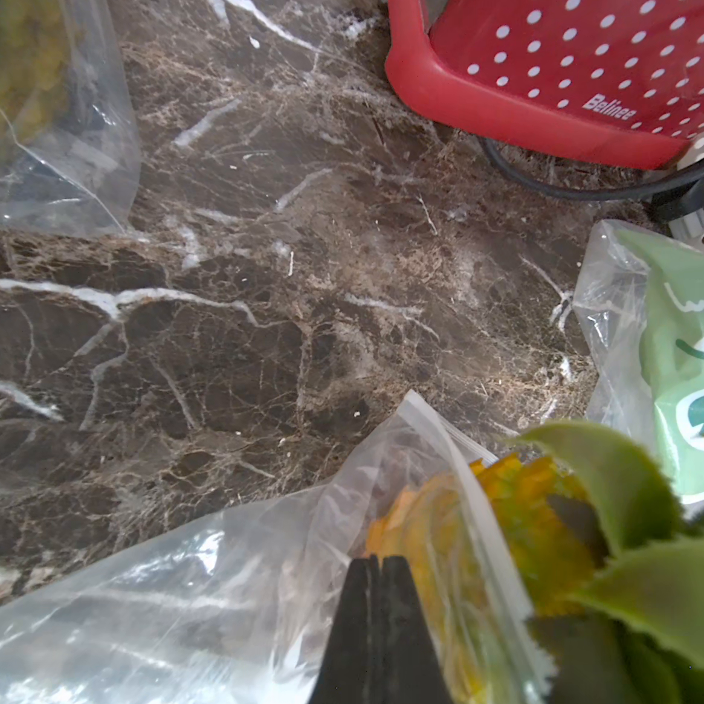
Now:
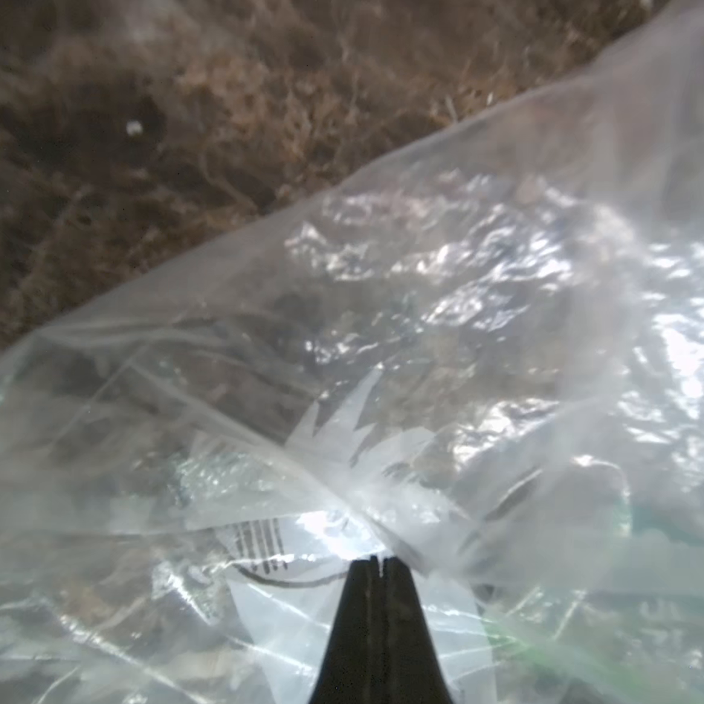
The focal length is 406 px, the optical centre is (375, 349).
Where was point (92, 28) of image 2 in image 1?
[343, 375]
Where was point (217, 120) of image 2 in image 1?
[388, 406]
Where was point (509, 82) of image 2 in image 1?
[507, 373]
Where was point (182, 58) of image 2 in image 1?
[375, 382]
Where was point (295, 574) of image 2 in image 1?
hidden
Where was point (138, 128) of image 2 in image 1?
[358, 414]
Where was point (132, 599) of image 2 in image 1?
hidden
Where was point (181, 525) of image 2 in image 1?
hidden
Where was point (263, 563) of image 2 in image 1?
hidden
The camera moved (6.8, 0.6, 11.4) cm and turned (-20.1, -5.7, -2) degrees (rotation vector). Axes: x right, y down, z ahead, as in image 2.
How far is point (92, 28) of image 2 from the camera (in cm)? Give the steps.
In image 1: (343, 375)
Lens distortion: small, but non-square pixels can throw off triangulation
Estimated depth ≈ 9.0 cm
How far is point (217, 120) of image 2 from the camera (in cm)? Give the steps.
In image 1: (388, 406)
Lens distortion: small, but non-square pixels can throw off triangulation
Estimated depth ≈ 10.0 cm
